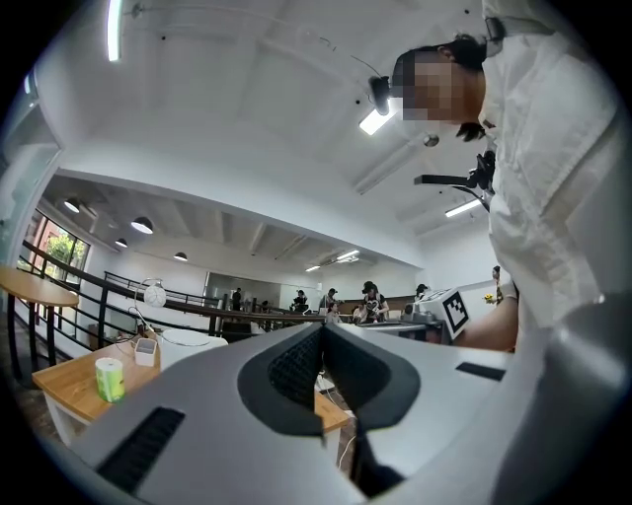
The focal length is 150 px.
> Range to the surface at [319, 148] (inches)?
92.4
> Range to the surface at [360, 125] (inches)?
49.7
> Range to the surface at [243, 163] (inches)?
71.7
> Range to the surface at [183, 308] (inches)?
42.6
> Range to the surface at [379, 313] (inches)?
87.2
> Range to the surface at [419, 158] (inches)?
82.7
